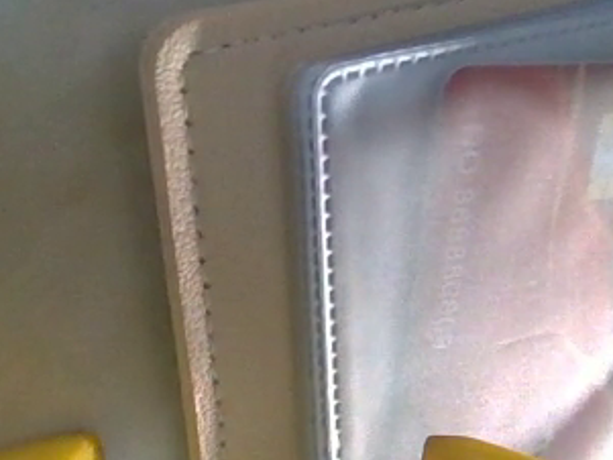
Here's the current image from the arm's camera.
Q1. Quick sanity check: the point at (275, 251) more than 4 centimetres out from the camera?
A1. Yes

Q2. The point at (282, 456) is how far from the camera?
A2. 10.1 centimetres

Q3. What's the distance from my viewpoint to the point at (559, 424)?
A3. 11.1 centimetres

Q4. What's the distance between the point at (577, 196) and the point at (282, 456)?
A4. 4.8 centimetres

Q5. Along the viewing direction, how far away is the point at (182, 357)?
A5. 9.3 centimetres

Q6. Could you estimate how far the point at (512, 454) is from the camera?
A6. 8.7 centimetres

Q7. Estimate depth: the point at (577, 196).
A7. 9.8 centimetres

